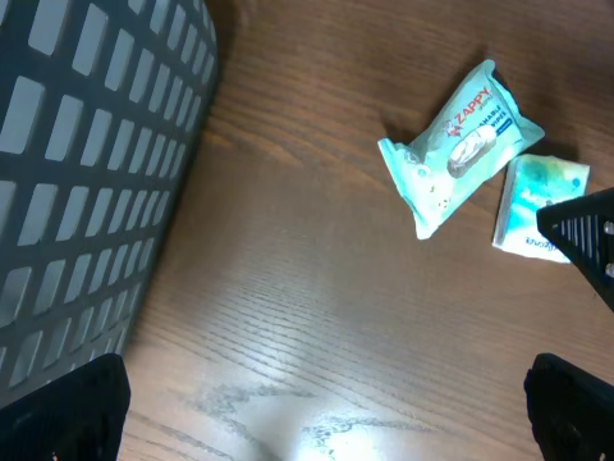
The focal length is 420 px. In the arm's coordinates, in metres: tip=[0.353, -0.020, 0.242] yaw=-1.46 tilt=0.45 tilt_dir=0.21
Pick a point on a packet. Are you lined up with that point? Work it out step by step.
Packet: at (480, 133)
Where the gripper would land: (337, 270)
Gap right in the picture ≈ 0.102 m
Gap up in the picture ≈ 0.104 m
Picture right, in the arm's axes = (cos(yaw), sin(yaw)) = (cos(-1.46), sin(-1.46)) = (0.111, -0.994)
Picture up, in the arm's axes = (-sin(yaw), cos(yaw)) = (0.994, 0.111)
Move = gap right * picture right + gap up * picture up = 0.102 * (0.111, -0.994) + 0.104 * (0.994, 0.111) = (0.115, -0.090) m
New position = tip + move = (0.353, -0.020) + (0.115, -0.090) = (0.468, -0.110) m
Distance to move = sqrt(0.115^2 + (-0.090)^2) = 0.146 m
Lined up (within 0.02 m)? 0.146 >= 0.02, so no
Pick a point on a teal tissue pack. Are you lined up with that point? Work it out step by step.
Teal tissue pack: at (545, 181)
Where the gripper would land: (337, 270)
Gap right in the picture ≈ 0.153 m
Gap up in the picture ≈ 0.072 m
Picture right, in the arm's axes = (cos(yaw), sin(yaw)) = (cos(-1.46), sin(-1.46)) = (0.111, -0.994)
Picture up, in the arm's axes = (-sin(yaw), cos(yaw)) = (0.994, 0.111)
Move = gap right * picture right + gap up * picture up = 0.153 * (0.111, -0.994) + 0.072 * (0.994, 0.111) = (0.089, -0.144) m
New position = tip + move = (0.353, -0.020) + (0.089, -0.144) = (0.442, -0.164) m
Distance to move = sqrt(0.089^2 + (-0.144)^2) = 0.169 m
Lined up (within 0.02 m)? 0.169 >= 0.02, so no
